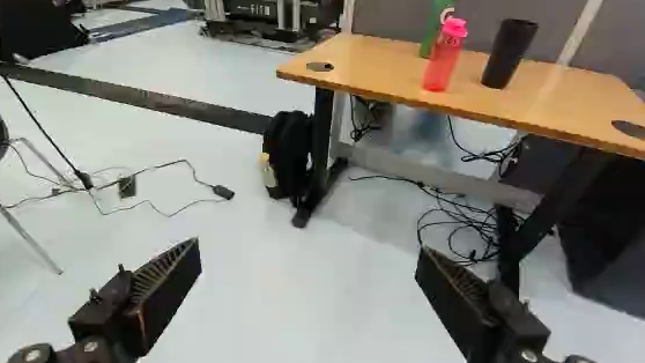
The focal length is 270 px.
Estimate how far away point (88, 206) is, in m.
1.364
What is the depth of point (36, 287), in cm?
103.5
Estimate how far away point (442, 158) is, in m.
1.516
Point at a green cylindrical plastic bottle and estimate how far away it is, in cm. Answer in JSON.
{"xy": [444, 2], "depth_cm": 88.6}
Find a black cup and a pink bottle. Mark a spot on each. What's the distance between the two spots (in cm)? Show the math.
Black cup: at (517, 34), depth ≈ 71.0 cm
Pink bottle: at (447, 49), depth ≈ 70.3 cm
Difference in the image plane ≈ 19.6 cm
Depth difference = 71.0 − 70.3 = 0.7 cm
Total distance = √(difference in the image plane² + depth difference²) = √(19.6² + 0.7²) = 19.6 cm
